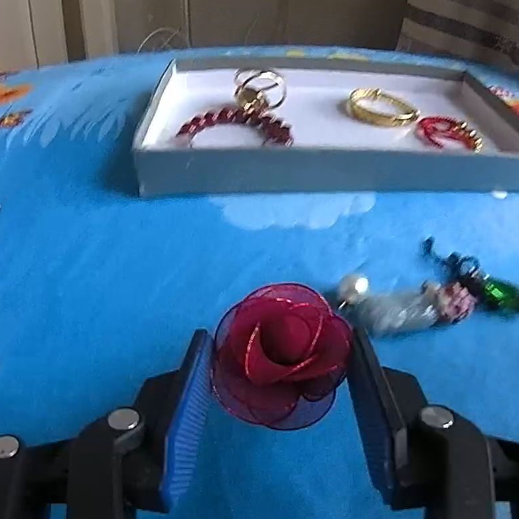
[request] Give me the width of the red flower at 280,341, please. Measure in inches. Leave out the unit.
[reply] 1.4
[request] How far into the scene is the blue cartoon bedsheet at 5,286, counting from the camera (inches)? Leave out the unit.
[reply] 7.1
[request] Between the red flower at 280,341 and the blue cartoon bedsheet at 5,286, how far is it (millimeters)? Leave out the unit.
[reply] 161
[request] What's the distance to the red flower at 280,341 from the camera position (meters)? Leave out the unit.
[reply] 0.107
